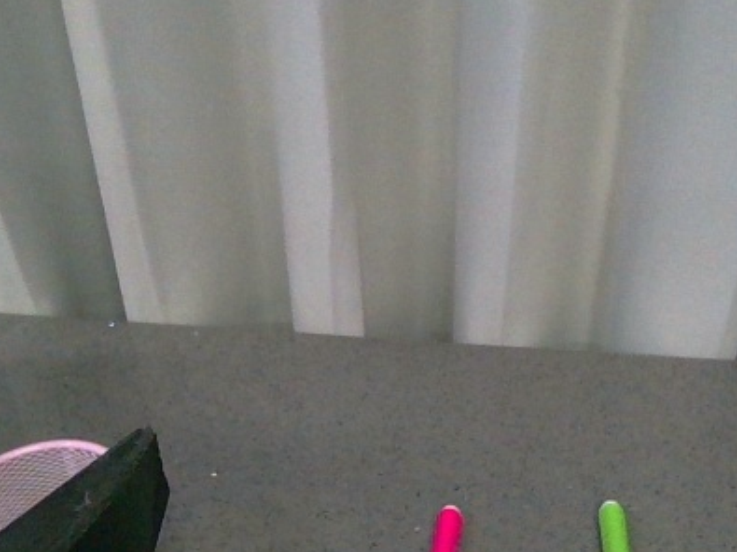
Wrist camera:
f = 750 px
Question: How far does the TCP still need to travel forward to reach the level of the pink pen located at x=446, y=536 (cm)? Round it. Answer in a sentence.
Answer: The forward distance from the fingertips along the gripper's pointing direction to the pink pen located at x=446, y=536 is 24 cm.

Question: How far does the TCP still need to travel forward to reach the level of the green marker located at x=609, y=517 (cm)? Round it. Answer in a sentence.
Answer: The forward distance from the fingertips along the gripper's pointing direction to the green marker located at x=609, y=517 is 25 cm.

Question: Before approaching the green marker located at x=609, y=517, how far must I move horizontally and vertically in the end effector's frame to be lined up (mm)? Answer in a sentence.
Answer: The alignment correction needed for the green marker located at x=609, y=517 in the gripper's own frame is 123 mm right and 281 mm down.

